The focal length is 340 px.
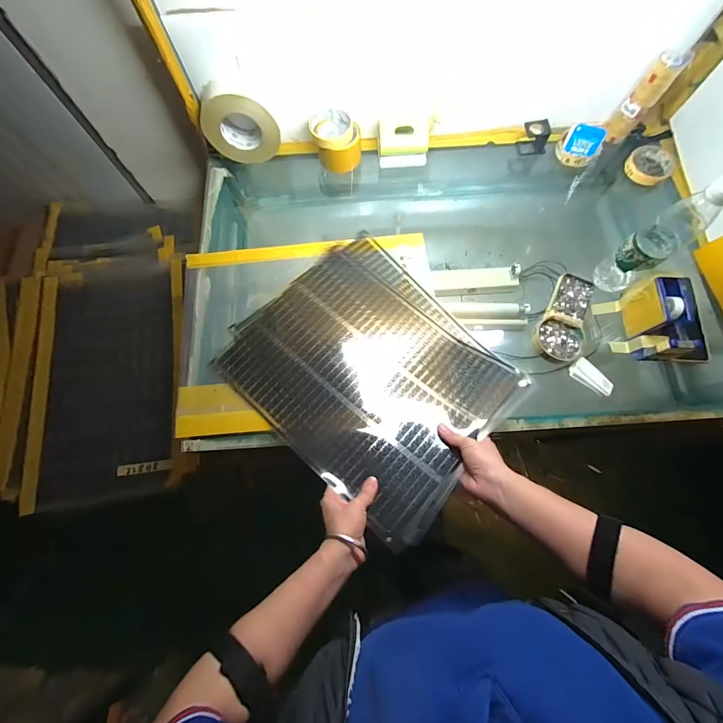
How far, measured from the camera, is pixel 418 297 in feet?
2.061

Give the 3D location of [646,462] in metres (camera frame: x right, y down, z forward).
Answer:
(1.293, 0.456, 1.529)

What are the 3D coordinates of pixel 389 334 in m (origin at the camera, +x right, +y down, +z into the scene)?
(0.051, -0.049, 0.609)

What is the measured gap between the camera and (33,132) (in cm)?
82.9

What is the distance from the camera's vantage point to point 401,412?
55.2 centimetres

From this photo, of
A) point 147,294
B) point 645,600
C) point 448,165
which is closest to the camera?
point 645,600

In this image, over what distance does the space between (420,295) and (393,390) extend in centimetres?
19.0

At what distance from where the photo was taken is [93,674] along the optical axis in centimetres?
97.4

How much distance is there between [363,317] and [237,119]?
0.489 metres

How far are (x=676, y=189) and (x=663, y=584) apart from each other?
0.812 m

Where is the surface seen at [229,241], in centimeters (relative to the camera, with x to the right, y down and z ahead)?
(-34.2, -31.1, 87.7)

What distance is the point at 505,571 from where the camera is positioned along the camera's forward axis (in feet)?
3.922

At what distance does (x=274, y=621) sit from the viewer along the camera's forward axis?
36.1 cm

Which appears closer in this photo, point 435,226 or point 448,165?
point 448,165

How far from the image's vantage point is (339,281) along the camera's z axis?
2.106ft

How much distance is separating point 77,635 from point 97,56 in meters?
1.465

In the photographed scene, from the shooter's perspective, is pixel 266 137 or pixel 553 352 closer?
pixel 553 352

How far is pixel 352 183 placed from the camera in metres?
0.811

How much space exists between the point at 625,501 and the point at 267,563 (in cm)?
172.7

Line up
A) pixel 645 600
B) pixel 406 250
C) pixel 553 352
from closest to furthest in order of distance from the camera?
1. pixel 645 600
2. pixel 553 352
3. pixel 406 250

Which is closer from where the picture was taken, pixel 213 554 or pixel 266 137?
pixel 266 137

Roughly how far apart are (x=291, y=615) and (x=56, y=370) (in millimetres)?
883

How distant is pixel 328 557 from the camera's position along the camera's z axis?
0.406m
